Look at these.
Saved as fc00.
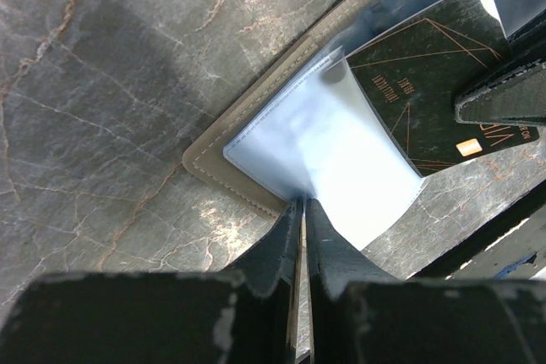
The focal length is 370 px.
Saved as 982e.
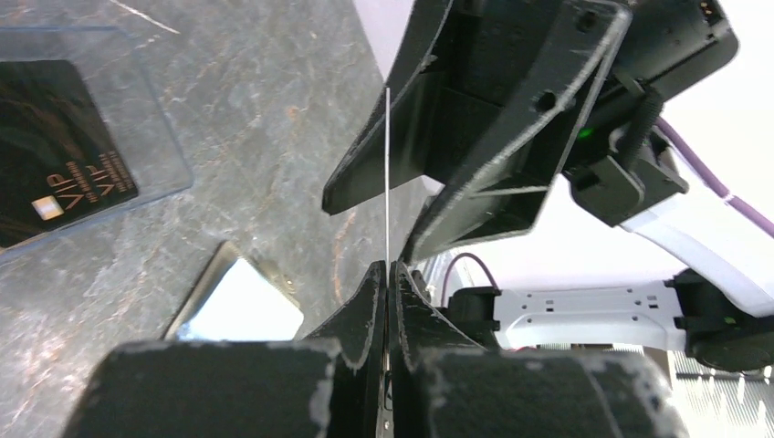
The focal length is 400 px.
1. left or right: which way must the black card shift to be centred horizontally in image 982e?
Right
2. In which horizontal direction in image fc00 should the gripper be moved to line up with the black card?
Right
